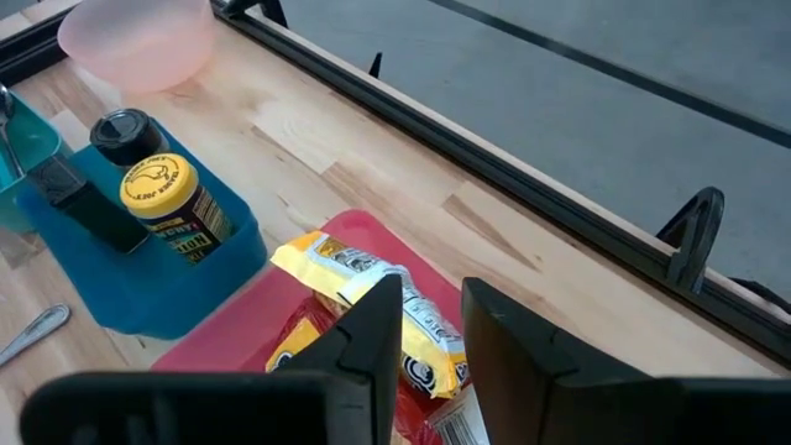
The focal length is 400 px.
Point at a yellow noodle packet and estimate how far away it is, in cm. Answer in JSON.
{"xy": [330, 266], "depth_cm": 21.8}
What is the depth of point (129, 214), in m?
0.35
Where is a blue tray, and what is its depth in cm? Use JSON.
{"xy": [125, 298], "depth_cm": 34.5}
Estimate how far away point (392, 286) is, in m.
0.10
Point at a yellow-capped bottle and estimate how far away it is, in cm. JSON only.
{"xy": [166, 198], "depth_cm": 26.4}
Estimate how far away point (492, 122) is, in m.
1.61
